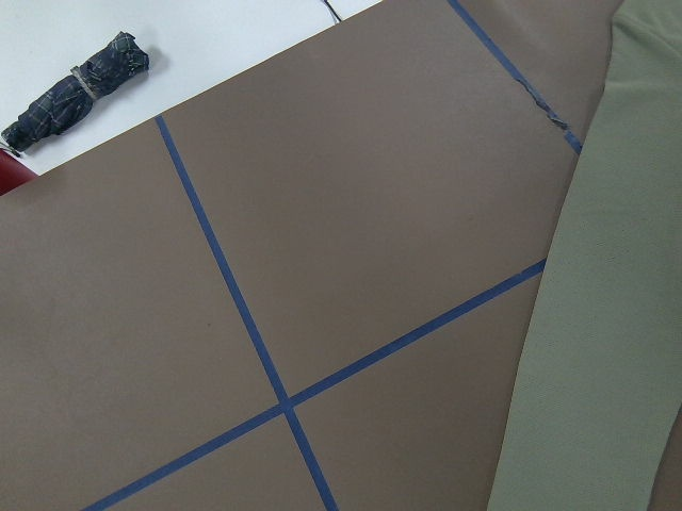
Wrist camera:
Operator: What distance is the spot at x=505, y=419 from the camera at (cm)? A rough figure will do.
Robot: 45cm
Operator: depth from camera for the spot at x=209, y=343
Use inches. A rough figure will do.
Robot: 20in
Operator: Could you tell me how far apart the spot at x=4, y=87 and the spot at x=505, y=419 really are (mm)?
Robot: 899mm
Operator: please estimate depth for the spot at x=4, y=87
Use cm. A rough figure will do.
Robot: 81cm
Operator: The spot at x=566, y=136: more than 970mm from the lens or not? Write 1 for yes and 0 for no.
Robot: 0
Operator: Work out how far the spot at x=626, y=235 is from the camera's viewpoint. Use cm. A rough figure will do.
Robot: 50cm
